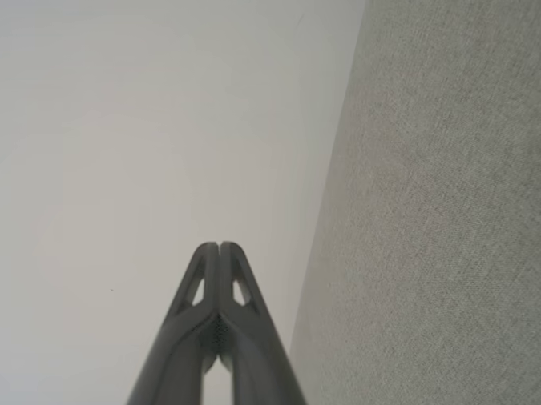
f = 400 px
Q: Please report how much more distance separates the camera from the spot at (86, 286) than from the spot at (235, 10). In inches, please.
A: approximately 5.6 in
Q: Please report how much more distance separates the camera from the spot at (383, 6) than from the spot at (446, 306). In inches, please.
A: approximately 3.1 in
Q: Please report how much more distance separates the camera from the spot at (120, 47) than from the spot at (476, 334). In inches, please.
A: approximately 11.5 in
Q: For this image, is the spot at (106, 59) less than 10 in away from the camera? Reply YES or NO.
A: NO
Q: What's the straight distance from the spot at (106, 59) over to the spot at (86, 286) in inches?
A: approximately 14.8 in
